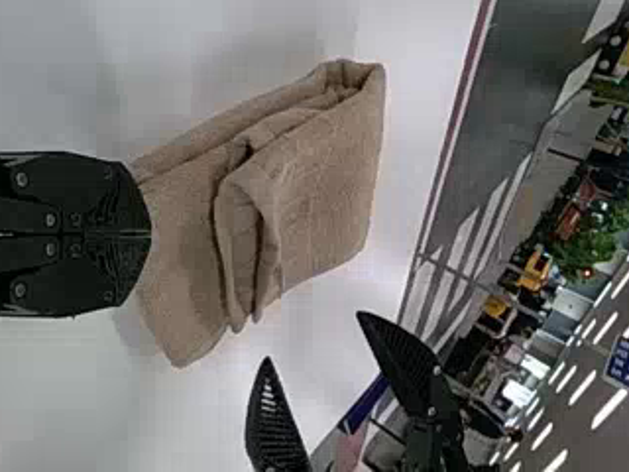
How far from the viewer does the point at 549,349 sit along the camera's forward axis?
858.1 cm

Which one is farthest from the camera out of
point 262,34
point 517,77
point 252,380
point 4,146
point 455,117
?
point 517,77

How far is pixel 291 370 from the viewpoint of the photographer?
0.55 m

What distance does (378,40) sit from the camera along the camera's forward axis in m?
0.37

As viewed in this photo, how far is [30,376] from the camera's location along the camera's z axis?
0.778ft

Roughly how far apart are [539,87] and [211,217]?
5.06 m

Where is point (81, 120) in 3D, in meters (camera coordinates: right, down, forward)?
(-0.112, -0.055, 0.197)

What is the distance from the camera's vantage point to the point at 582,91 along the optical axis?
6681mm

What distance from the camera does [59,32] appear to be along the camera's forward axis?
174 millimetres

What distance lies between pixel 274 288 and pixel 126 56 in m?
0.19

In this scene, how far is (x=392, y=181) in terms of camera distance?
1.732ft

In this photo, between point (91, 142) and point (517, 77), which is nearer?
point (91, 142)

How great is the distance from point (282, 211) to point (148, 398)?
0.629ft

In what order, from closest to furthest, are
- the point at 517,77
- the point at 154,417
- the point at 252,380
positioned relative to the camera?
the point at 154,417, the point at 252,380, the point at 517,77

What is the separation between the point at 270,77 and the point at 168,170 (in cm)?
10.0

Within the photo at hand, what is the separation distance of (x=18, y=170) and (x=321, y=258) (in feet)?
0.89

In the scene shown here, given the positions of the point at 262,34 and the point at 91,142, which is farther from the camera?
the point at 262,34

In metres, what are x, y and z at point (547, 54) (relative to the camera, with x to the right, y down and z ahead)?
(2.223, -1.743, 4.154)

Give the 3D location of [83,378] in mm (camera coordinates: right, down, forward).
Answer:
(-152, 94, 270)

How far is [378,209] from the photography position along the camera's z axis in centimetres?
53.2

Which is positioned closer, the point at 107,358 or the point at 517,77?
the point at 107,358

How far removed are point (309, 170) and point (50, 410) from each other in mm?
225

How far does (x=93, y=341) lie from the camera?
26.3 cm
